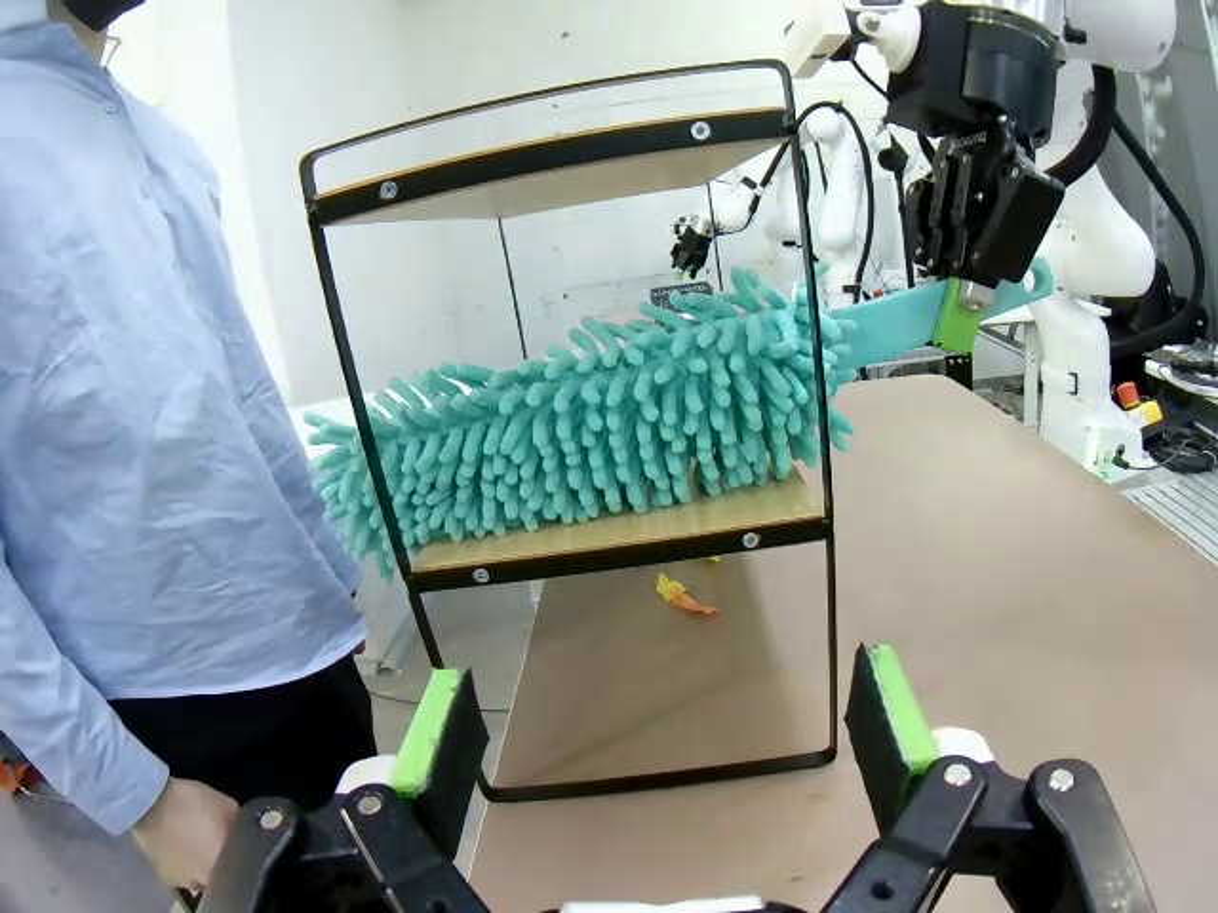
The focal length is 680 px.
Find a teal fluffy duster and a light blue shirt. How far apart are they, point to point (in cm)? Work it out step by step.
Teal fluffy duster: at (667, 404), depth ≈ 29.0 cm
Light blue shirt: at (176, 565), depth ≈ 39.8 cm
Gap across the image ≈ 33.6 cm
Depth gap = 39.8 - 29.0 = 10.8 cm
Total distance = sqrt(gap across the image^2 + depth gap^2) = sqrt(33.6^2 + 10.8^2) = 35.3 cm
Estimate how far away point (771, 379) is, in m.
0.282
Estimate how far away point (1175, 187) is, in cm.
218.2
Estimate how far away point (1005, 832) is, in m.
0.085
